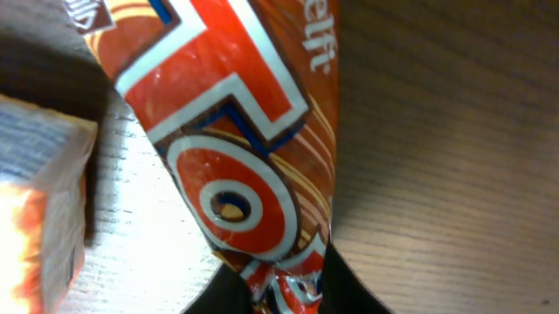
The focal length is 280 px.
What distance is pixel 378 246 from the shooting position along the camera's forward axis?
10.7cm

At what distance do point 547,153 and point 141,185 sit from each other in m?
0.130

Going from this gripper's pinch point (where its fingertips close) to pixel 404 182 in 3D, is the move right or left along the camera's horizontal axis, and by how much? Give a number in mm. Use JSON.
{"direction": "right", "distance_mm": 42}

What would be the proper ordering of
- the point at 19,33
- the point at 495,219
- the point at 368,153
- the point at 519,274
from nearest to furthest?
the point at 19,33 < the point at 368,153 < the point at 495,219 < the point at 519,274

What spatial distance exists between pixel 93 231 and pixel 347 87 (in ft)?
0.284

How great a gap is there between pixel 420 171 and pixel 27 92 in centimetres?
10.8

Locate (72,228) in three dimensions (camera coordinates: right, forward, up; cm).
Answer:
(-5.1, 7.0, -1.8)

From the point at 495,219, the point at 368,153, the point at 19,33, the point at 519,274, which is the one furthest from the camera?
the point at 519,274

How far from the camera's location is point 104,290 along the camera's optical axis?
10.0 cm

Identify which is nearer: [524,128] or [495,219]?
[524,128]

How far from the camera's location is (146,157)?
2.99 inches

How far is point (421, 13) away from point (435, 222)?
0.074 meters

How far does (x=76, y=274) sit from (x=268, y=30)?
8.7 centimetres

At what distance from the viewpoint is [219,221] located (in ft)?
0.193

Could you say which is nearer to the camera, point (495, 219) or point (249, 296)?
point (249, 296)

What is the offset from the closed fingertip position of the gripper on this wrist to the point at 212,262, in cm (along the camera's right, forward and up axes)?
(-2.2, 0.5, -0.3)

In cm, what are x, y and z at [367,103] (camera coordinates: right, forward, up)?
(2.4, 7.7, 1.4)

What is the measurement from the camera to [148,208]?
8.4 centimetres

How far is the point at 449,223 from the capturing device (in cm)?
10.5

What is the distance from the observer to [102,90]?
6.6 cm

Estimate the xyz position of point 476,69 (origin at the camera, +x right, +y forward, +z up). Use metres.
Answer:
(0.054, 0.076, 0.023)

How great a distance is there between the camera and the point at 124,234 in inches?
3.49

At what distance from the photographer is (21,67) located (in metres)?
0.061

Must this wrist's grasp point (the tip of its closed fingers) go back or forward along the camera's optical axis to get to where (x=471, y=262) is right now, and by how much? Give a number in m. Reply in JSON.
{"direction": "forward", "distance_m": 0.025}

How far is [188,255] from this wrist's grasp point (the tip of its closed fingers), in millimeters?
30

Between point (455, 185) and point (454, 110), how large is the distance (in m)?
0.029
